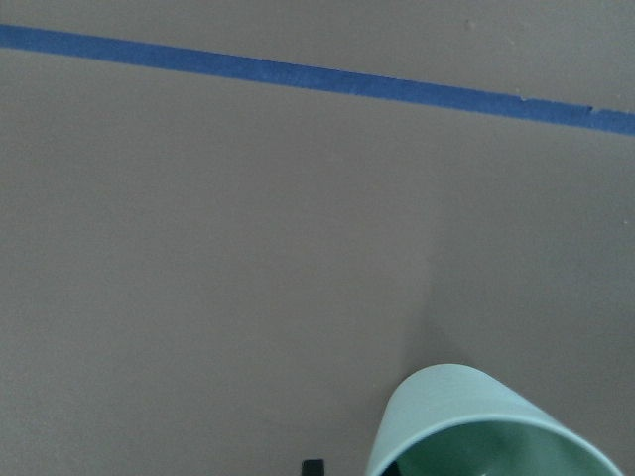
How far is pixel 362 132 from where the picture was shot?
20.1 cm

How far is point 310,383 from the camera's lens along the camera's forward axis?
0.206 m

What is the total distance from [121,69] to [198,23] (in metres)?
0.039

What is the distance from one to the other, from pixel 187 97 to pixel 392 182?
96 mm

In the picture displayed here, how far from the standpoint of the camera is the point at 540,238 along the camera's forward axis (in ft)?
0.670

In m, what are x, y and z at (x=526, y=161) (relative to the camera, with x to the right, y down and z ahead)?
(0.092, -0.035, 0.203)

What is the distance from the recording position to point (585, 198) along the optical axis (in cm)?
20.4

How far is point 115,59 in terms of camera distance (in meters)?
0.197

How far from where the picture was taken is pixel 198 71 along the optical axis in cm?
19.8

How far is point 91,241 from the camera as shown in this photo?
0.201 metres

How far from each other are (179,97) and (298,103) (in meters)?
0.051

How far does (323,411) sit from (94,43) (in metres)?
0.189

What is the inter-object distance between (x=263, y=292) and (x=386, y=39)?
0.123 meters

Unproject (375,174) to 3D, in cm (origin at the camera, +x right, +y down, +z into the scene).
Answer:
(2.5, -2.9, 20.2)

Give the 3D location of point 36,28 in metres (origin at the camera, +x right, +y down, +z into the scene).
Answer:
(-0.121, -0.091, 0.196)

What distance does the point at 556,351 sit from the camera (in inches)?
8.14

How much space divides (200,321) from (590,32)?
0.700 feet

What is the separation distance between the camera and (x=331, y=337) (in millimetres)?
205
